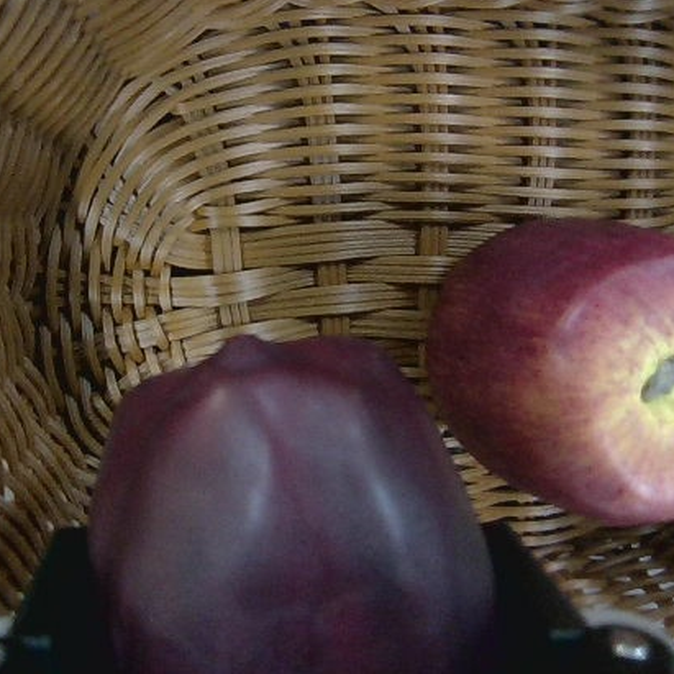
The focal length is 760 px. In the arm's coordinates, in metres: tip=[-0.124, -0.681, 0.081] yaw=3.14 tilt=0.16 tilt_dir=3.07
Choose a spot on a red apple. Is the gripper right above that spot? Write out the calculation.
Red apple: pixel (584, 345)
Going straight down, the gripper lands at: (279, 560)
Error right in the image ≈ 0.072 m
Error up in the image ≈ 0.042 m
Image right, in the arm's axes = (cos(yaw), sin(yaw)) = (cos(3.14), sin(3.14)) = (-1.000, 0.002)
Image up, in the arm's axes = (-sin(yaw), cos(yaw)) = (-0.002, -1.000)
Move = error right · image right + error up · image up = 0.072 · (-1.000, 0.002) + 0.042 · (-0.002, -1.000) = (-0.072, -0.042) m
New position = tip + move = (-0.124, -0.681) + (-0.072, -0.042) = (-0.196, -0.723) m
Distance to move = √((-0.072)² + (-0.042)²) = 0.083 m
Lined up (within 0.02 m)? 0.083 ≥ 0.02, so no
